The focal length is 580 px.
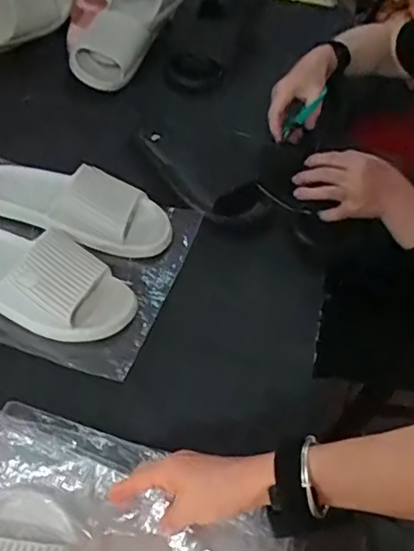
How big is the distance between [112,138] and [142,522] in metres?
0.604

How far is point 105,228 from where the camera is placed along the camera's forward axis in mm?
755

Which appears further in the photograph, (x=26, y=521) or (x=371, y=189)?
(x=371, y=189)

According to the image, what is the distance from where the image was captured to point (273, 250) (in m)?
0.870

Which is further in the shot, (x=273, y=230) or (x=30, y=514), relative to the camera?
(x=273, y=230)

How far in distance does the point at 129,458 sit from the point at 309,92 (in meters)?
0.659

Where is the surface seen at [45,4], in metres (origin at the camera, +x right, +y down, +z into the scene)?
(-0.295, -0.492, 1.078)

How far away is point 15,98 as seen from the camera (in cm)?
96.8

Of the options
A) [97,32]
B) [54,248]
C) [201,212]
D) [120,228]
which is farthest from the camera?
[97,32]

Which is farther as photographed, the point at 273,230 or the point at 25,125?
the point at 25,125

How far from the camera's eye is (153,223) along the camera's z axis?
2.661ft

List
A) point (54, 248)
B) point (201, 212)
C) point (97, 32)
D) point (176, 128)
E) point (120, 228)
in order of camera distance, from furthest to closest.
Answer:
point (97, 32) > point (176, 128) > point (201, 212) > point (120, 228) > point (54, 248)

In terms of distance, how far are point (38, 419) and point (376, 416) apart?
891 mm

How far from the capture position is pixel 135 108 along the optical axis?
958 mm

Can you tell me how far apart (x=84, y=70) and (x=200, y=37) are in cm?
31.4

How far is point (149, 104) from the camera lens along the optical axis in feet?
3.178

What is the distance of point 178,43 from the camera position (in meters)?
1.287

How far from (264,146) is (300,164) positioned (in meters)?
0.067

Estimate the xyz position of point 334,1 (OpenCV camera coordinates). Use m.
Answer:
(0.384, -0.832, 1.871)

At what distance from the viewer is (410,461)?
1.241 feet

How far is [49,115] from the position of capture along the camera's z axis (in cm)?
96.4

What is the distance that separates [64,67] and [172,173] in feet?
1.251

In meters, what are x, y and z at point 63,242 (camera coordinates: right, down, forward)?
(-0.172, -0.040, 0.689)
